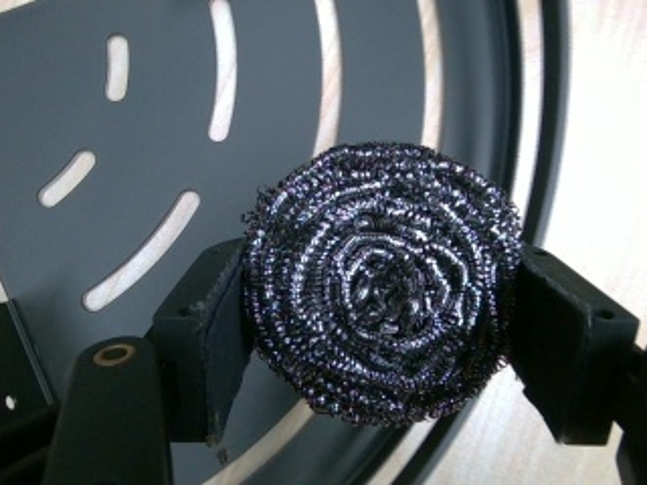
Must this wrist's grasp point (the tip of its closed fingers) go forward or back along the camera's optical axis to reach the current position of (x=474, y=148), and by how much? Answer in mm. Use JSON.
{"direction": "forward", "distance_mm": 57}

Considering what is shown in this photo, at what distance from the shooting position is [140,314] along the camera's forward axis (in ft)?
0.529

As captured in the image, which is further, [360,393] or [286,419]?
[286,419]

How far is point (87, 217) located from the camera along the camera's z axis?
0.163 m

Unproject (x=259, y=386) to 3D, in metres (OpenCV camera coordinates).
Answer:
(-0.023, 0.053, 0.161)

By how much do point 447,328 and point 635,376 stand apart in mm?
30

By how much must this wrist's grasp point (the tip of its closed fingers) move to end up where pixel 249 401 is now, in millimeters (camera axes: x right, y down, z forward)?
(-39, 50, 47)

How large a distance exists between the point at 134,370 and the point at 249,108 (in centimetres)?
12.6

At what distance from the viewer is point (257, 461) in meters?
0.160

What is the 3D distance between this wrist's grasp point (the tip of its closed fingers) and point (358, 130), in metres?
0.076

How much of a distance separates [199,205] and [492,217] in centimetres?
11.3

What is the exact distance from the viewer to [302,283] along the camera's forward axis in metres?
0.084

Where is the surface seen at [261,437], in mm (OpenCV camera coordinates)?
(-22, 71, 160)

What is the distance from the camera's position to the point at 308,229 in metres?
0.084

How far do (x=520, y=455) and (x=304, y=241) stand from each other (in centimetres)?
13.9

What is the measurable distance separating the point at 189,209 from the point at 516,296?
4.71 inches

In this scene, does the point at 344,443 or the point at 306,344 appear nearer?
the point at 306,344

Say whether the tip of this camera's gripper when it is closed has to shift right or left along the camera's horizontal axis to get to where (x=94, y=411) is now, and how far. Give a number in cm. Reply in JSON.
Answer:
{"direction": "left", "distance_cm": 4.1}

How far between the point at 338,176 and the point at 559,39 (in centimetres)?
14.9

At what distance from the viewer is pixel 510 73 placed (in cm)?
17.3

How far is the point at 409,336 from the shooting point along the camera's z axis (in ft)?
0.271

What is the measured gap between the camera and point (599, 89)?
17.6 centimetres

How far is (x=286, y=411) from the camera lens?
6.34 inches

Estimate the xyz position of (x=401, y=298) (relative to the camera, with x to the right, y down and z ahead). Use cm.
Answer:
(1.5, 1.0, 8.2)
